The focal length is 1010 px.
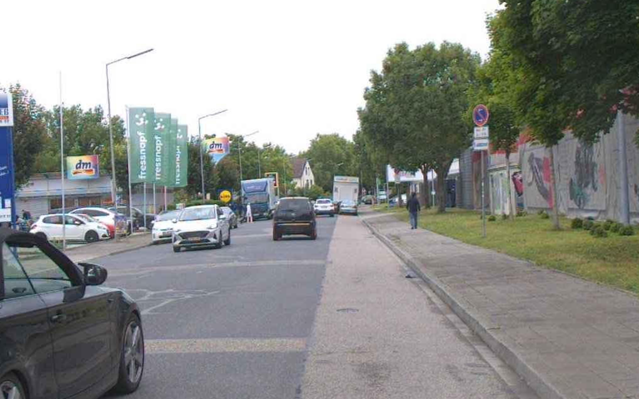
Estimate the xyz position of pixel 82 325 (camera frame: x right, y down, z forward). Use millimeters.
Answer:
(-1619, 821, 6868)

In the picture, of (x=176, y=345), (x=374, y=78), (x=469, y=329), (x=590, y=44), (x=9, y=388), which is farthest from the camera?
(x=374, y=78)

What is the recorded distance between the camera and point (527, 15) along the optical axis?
1900cm

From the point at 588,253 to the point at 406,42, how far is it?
45.7m

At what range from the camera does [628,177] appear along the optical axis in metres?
29.2

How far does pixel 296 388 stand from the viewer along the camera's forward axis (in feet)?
26.5

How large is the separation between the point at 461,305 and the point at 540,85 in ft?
24.3

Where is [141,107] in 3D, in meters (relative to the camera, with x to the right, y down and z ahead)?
(-9.87, -4.89, 55.66)

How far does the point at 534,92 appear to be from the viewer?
65.3ft

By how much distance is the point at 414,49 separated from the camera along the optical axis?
6334 cm

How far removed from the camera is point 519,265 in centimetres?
1930

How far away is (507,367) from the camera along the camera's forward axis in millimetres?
9461

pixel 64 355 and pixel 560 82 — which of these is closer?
pixel 64 355

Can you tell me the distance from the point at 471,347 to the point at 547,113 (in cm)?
954

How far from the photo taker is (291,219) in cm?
3850

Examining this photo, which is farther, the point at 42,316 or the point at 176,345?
the point at 176,345

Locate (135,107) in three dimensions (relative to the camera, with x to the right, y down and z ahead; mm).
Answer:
(-10190, -4886, 55454)

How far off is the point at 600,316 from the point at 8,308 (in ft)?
24.6

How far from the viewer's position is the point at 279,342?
10.7m

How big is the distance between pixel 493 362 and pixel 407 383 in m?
1.49

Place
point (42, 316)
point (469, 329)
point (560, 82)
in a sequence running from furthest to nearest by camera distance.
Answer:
point (560, 82) → point (469, 329) → point (42, 316)

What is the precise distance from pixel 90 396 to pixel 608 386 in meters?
3.75

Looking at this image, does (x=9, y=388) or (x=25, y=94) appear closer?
(x=9, y=388)
